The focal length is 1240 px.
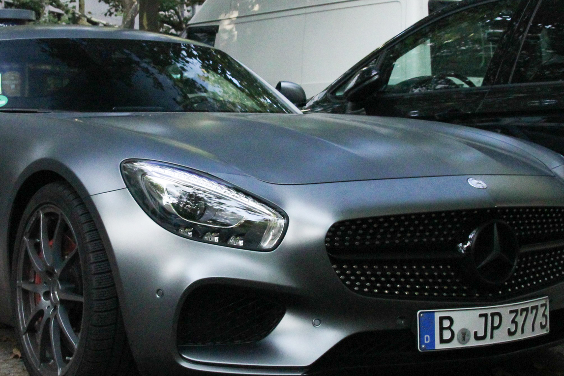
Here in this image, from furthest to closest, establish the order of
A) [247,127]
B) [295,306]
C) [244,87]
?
1. [244,87]
2. [247,127]
3. [295,306]

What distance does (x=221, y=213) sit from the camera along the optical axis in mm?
3981

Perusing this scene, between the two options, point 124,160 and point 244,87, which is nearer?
point 124,160

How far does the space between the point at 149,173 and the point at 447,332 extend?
111 centimetres

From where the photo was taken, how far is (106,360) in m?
4.22

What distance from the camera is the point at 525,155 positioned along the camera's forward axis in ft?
15.9

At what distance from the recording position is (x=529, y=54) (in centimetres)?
645

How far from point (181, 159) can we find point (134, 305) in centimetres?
51

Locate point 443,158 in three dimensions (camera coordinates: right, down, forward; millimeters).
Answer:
(577, -107, 4439)

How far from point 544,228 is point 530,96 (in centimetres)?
198

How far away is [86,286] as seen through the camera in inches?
165

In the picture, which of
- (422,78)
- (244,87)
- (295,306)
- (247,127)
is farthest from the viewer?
(422,78)

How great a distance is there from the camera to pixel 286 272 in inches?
153

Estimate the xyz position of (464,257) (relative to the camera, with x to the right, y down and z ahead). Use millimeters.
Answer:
(604, 231, 4126)

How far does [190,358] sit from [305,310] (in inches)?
15.8

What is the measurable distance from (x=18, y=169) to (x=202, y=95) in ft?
3.73

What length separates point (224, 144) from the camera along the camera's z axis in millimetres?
4336

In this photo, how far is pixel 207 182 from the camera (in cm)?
404

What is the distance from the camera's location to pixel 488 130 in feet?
21.3

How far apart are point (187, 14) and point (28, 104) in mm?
36846

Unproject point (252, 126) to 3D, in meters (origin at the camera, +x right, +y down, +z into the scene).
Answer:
(-0.11, -0.23, 4.72)

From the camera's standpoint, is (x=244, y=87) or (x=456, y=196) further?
(x=244, y=87)
